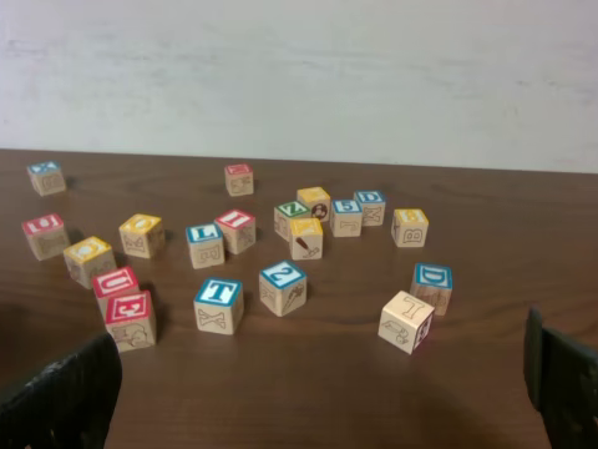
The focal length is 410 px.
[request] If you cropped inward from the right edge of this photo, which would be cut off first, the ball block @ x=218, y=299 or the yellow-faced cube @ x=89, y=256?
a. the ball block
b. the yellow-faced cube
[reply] a
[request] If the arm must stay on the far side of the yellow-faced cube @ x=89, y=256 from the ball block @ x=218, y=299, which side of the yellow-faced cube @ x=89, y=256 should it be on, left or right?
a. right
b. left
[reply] b
